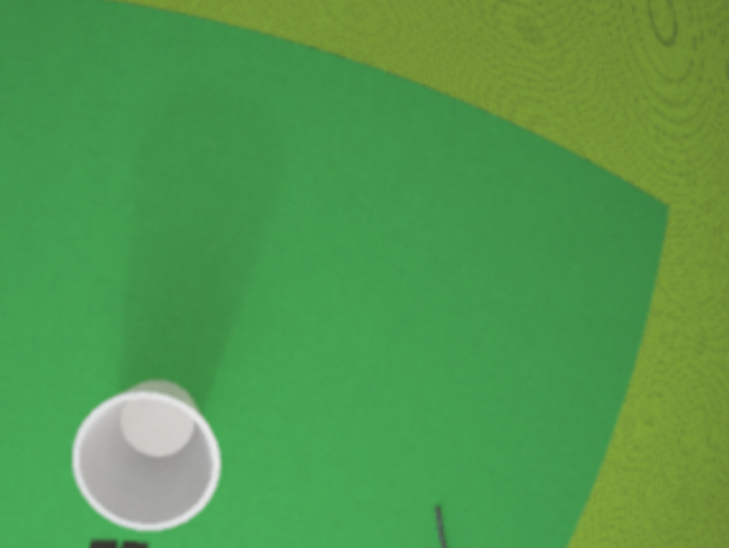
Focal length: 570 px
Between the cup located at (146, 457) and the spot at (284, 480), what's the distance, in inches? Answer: 4.3
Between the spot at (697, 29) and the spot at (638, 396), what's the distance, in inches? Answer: 49.7
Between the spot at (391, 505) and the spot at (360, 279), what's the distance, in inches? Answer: 7.4
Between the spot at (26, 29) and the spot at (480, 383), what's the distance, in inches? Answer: 18.1
